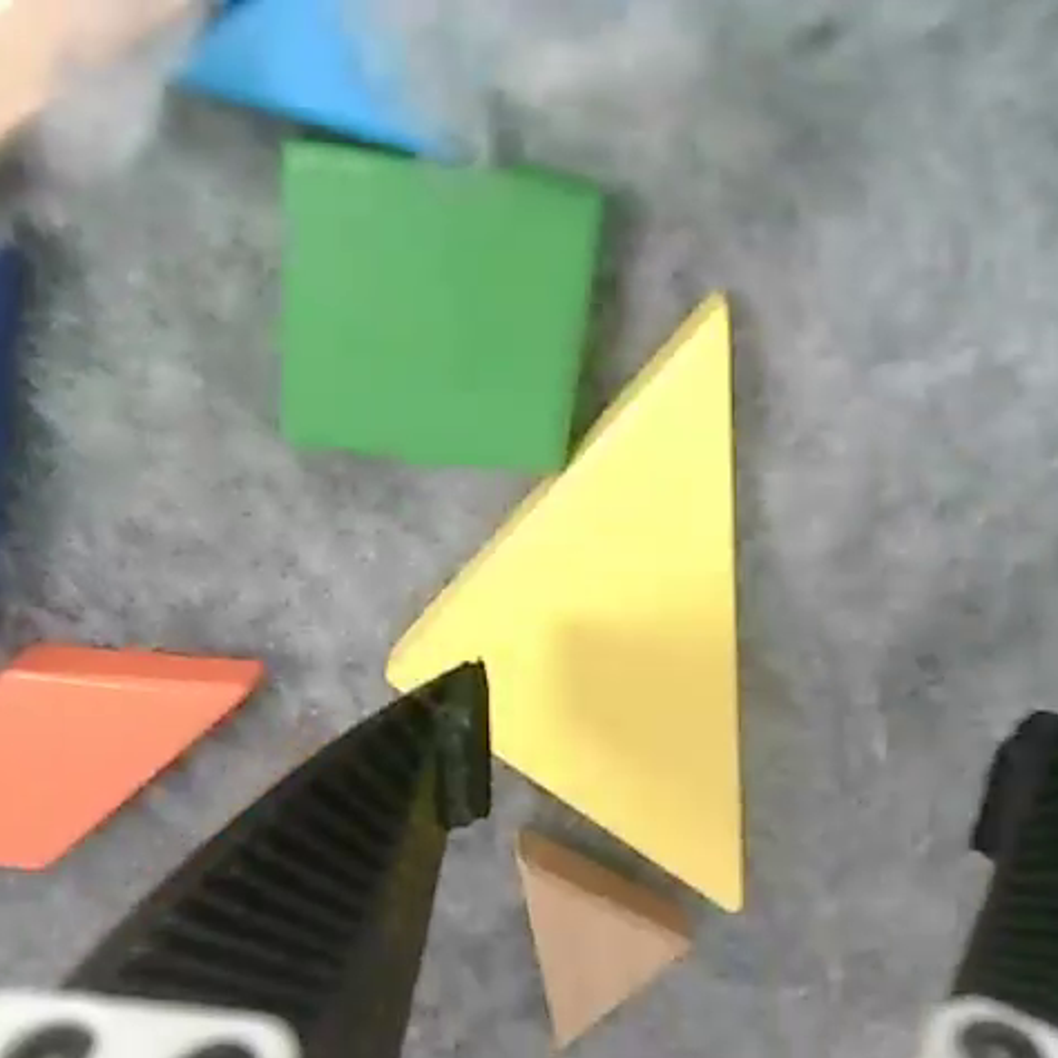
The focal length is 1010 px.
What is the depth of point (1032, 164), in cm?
12.1
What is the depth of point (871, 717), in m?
0.157
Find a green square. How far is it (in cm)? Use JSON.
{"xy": [431, 302], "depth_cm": 12.2}
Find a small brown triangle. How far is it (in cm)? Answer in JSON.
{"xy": [594, 936], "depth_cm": 17.1}
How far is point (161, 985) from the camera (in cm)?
7.9
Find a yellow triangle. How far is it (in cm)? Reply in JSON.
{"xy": [628, 614], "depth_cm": 14.0}
